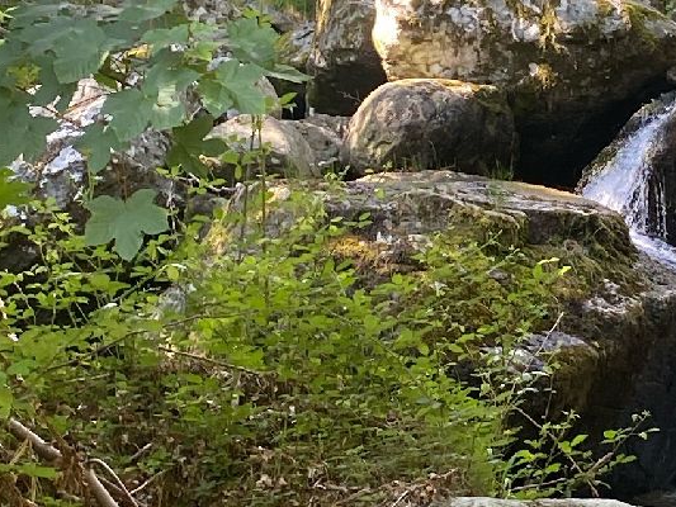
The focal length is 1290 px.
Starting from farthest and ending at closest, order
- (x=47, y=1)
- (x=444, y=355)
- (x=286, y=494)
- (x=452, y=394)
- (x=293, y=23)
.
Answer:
(x=293, y=23) > (x=444, y=355) > (x=452, y=394) > (x=286, y=494) > (x=47, y=1)

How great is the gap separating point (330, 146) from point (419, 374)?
7311 millimetres

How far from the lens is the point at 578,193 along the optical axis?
10.5 m

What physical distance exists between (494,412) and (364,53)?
29.1 ft

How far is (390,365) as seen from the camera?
3.65 m

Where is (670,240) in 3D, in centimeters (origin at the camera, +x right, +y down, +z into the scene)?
(252, -10, 968)

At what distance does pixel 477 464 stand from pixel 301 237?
1.29 metres

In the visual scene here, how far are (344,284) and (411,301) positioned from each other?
1646mm

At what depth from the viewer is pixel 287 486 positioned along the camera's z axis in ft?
11.2

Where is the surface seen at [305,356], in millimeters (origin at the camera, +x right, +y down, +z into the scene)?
(-77, 277, 3585)

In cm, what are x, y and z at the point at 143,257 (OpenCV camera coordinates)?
(-52, 1, 389)

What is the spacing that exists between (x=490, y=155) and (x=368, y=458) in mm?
8043

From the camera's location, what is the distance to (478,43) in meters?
11.6

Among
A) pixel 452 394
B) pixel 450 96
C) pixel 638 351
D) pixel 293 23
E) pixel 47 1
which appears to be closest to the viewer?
pixel 47 1

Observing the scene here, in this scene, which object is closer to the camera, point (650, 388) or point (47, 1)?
point (47, 1)

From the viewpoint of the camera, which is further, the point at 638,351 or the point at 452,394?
the point at 638,351

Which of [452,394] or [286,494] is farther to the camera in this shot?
[452,394]

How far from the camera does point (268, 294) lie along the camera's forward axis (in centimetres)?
355

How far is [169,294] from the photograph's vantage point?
4460 mm

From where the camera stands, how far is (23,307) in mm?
3917

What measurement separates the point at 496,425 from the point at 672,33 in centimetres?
803

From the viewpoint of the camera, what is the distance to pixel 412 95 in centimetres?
1109

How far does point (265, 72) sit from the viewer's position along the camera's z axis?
1.60 meters
